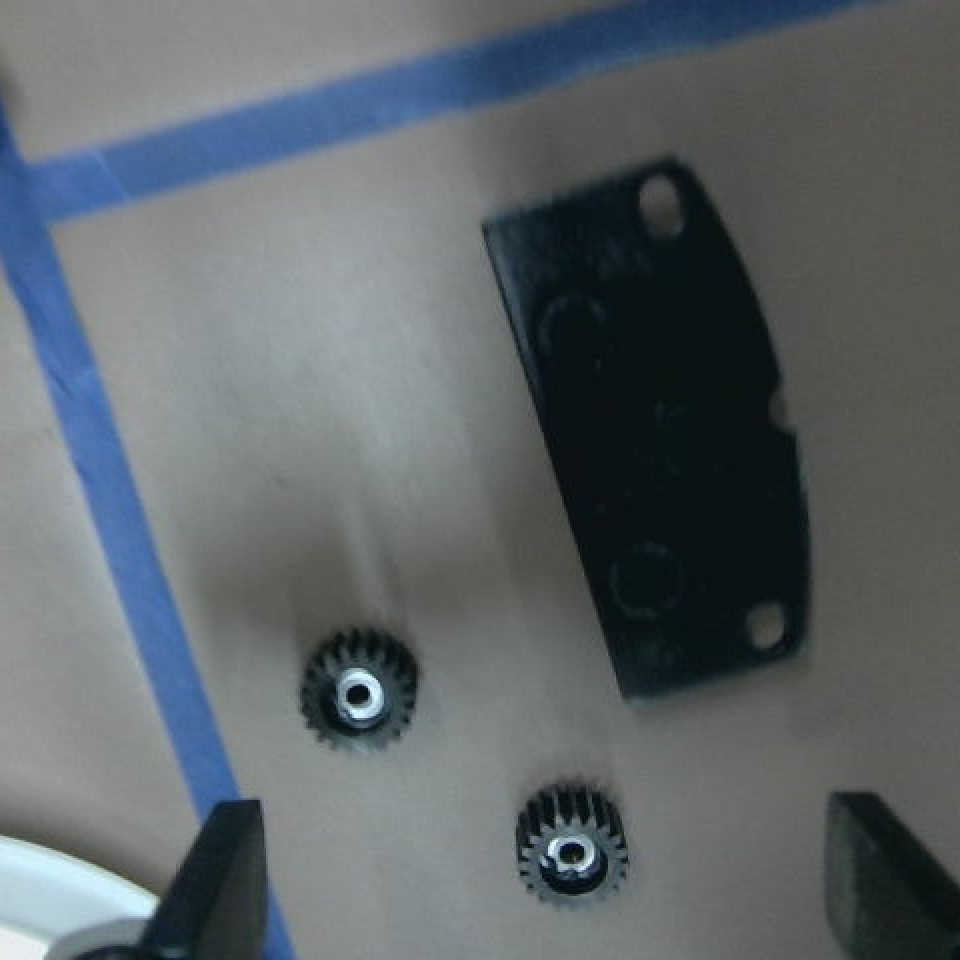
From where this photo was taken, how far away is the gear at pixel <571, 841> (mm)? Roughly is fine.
182 millimeters

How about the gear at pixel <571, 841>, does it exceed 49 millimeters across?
No

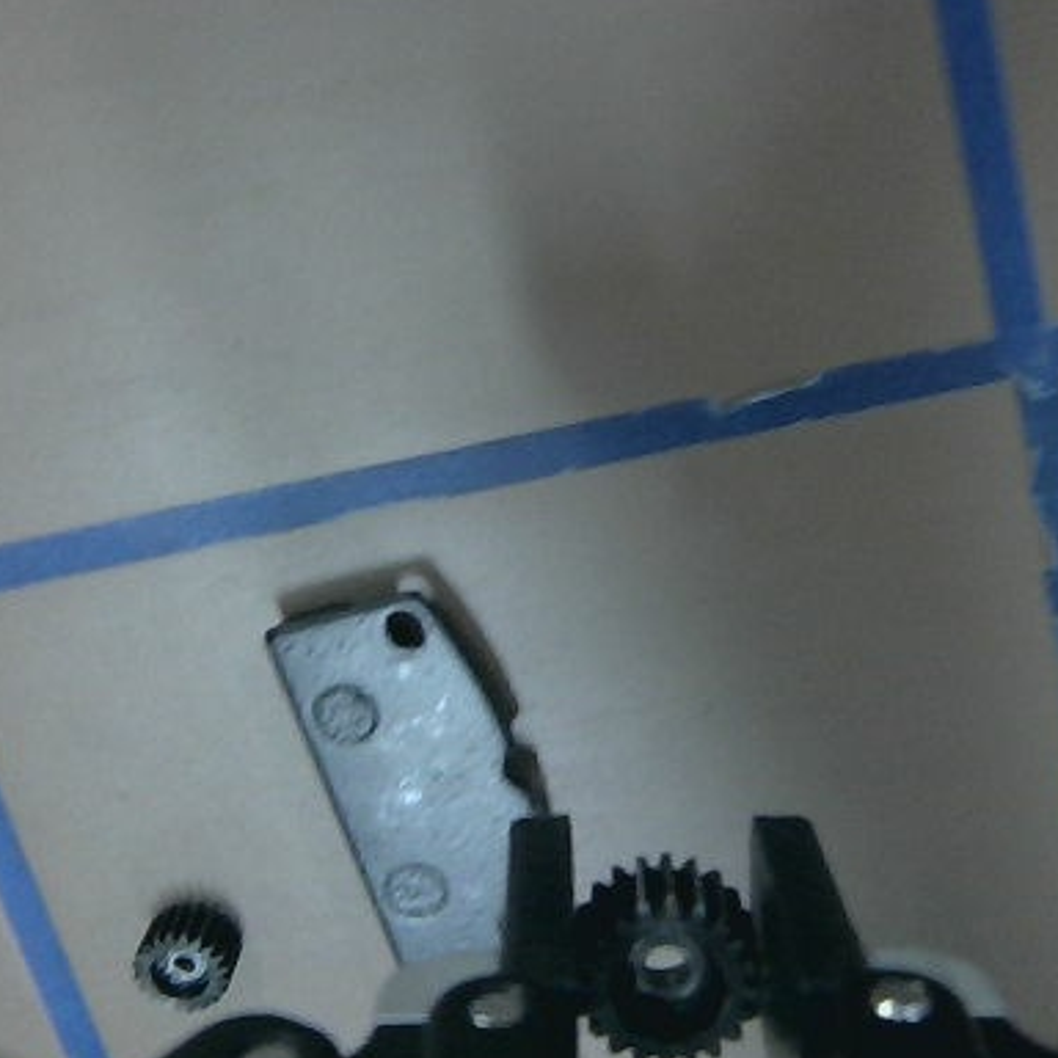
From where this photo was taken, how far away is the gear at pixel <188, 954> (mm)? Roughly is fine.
283 millimeters

